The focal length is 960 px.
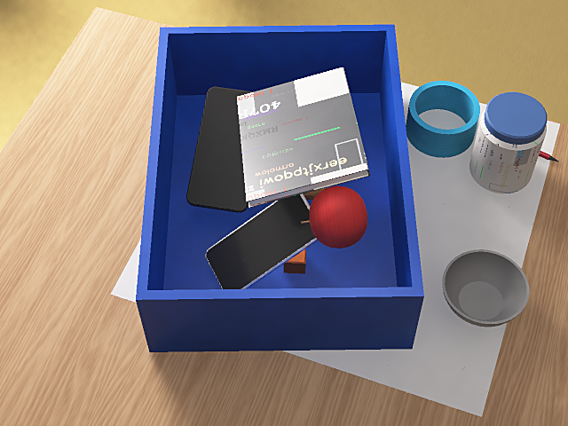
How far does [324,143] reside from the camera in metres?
1.089

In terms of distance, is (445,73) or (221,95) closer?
(221,95)

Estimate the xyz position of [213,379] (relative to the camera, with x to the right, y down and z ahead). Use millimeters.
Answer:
(-79, 187, 1076)

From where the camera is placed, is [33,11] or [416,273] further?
[33,11]

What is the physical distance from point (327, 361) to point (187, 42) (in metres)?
0.449

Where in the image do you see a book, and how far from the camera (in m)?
(299, 138), 1.108 m

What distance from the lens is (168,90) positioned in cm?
121.2

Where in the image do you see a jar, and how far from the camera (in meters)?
[508,142], 1.138 meters

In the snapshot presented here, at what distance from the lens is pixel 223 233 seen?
118.4 centimetres

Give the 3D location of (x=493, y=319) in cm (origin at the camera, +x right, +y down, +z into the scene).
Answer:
(24.1, 12.4, 110.9)

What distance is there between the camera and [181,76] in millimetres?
1285

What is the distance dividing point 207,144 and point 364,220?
25.2cm

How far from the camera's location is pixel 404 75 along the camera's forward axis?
102.26 inches

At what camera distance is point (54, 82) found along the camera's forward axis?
1.336 metres

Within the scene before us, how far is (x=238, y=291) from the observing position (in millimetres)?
1002

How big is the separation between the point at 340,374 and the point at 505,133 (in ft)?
1.123

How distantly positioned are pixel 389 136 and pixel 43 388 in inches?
20.18

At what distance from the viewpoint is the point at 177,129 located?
1.281m

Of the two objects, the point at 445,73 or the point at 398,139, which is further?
the point at 445,73
